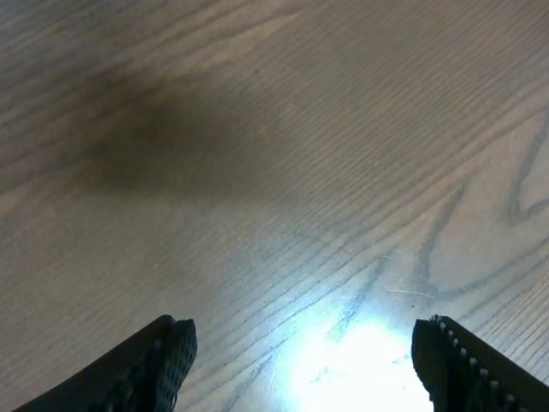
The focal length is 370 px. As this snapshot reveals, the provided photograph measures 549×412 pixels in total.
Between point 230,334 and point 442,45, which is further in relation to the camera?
point 442,45

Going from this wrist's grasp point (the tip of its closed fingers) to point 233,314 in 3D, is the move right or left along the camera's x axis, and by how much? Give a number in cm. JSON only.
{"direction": "left", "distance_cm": 3.5}

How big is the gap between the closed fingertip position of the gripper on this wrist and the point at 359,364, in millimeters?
195

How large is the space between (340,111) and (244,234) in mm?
116

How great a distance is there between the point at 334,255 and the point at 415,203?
7.5cm

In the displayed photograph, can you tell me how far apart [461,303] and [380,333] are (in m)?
0.068

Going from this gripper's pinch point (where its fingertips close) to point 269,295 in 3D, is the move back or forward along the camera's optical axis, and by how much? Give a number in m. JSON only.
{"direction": "forward", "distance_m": 0.169}

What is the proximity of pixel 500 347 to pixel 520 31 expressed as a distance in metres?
0.258

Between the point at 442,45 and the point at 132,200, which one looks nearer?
the point at 132,200

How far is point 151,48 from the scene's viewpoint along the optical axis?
0.273 meters

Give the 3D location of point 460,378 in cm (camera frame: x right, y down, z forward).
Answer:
(3.9, 3.6, 7.5)

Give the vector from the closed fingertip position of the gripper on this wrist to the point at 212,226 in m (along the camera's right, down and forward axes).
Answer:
(-0.050, -0.020, 0.171)

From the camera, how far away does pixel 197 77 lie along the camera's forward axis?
0.895 ft

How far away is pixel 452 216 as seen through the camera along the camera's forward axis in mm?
276

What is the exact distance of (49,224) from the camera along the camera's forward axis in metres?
0.260

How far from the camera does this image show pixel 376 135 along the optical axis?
0.278 metres

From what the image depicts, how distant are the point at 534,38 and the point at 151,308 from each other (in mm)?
369

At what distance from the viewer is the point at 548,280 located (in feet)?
0.908

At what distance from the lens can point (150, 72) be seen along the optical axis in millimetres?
271

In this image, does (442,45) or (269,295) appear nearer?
(269,295)

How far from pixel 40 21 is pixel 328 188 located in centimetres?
23.2

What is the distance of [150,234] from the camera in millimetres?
263

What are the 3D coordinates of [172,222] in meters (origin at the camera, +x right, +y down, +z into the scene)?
(-0.070, 0.012, 0.264)

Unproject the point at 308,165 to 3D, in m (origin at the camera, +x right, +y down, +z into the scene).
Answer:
(0.025, -0.030, 0.273)

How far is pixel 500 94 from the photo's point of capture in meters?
0.286
